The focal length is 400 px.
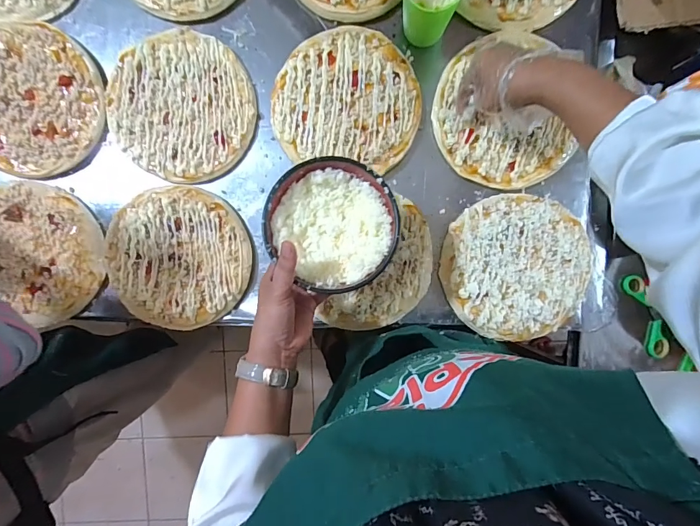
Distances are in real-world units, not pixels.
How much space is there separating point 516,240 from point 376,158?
0.743ft

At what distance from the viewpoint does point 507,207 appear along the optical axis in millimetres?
548

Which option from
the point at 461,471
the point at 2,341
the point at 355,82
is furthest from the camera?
the point at 355,82

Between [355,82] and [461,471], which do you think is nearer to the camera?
[461,471]

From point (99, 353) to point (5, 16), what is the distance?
0.522 m

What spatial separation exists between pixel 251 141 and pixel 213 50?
0.130 meters

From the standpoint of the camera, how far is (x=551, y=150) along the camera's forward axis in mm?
548

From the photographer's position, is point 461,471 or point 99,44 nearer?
point 461,471

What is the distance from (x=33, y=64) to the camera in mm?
572

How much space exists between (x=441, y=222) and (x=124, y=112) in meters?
0.476

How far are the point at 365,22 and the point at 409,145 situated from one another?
183 mm

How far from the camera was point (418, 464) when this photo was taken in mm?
193

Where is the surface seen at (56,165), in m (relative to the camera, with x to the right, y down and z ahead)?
(-0.415, -0.136, 0.581)

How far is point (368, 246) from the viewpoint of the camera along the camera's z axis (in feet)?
1.456

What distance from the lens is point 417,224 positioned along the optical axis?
0.563 meters

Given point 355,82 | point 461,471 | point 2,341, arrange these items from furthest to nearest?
point 355,82 → point 2,341 → point 461,471

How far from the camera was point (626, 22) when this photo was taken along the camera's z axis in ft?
1.801

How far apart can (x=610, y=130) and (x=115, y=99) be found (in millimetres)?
611

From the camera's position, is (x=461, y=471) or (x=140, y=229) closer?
(x=461, y=471)

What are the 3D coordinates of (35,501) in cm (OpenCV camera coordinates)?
(-44.7, 34.0, 55.5)

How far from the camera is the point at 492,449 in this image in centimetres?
18.8

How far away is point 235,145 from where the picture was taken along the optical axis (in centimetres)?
58.1

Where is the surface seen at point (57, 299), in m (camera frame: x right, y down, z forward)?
(-0.418, 0.054, 0.575)
